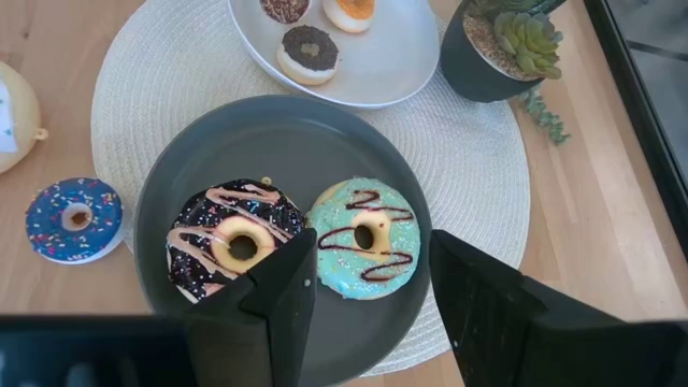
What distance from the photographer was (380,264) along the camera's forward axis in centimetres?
22.5

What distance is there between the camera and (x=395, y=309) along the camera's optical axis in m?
0.237

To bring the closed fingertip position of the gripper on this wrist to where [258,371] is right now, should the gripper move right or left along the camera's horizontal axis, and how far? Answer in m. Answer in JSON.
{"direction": "left", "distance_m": 0.023}

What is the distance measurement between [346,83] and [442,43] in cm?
11.3

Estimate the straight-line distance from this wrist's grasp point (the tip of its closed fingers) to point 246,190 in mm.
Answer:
122

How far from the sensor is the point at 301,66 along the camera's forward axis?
0.268m

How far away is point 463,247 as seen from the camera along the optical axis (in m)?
0.091

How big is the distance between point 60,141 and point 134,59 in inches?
2.99

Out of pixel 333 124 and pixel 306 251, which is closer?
pixel 306 251

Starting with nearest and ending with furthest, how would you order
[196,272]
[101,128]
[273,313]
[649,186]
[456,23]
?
[273,313] < [196,272] < [101,128] < [456,23] < [649,186]

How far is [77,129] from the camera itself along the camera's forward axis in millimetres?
220

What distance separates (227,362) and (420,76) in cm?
31.0

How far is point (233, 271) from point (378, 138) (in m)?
0.146

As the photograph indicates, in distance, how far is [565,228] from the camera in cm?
34.3

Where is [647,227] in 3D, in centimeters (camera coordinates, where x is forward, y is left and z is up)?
(38.8, -34.3, -3.9)

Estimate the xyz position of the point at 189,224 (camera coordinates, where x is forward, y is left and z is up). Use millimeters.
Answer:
(194, 85, -18)

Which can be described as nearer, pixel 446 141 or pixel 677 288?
pixel 446 141

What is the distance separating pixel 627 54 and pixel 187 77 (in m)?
0.552

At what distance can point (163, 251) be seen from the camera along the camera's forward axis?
20.0cm

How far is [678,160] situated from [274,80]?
492 millimetres

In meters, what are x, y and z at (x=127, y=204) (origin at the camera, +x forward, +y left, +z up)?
(0.213, 0.133, -0.007)

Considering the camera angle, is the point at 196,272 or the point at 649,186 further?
the point at 649,186

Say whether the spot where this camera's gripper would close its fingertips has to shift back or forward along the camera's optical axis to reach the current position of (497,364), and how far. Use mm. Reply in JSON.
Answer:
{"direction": "back", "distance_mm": 39}

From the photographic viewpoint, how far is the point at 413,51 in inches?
13.09

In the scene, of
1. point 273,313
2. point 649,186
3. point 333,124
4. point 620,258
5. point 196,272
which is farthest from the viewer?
point 649,186

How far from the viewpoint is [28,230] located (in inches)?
7.12

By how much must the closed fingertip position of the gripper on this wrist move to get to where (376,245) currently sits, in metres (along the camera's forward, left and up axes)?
(0.128, -0.013, -0.018)
